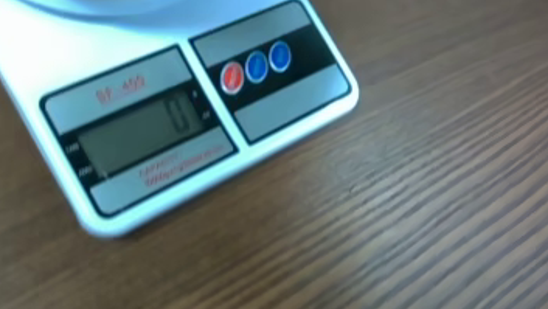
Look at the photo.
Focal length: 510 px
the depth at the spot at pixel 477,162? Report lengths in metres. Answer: about 0.299 m
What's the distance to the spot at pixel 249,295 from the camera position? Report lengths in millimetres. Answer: about 216 mm
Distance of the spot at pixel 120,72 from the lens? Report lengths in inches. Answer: about 8.2 in
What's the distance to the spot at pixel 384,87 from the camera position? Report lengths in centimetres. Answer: about 29.4 cm
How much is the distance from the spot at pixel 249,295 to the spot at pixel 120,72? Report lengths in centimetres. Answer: about 11.0 cm
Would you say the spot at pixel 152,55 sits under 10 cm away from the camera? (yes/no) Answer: no
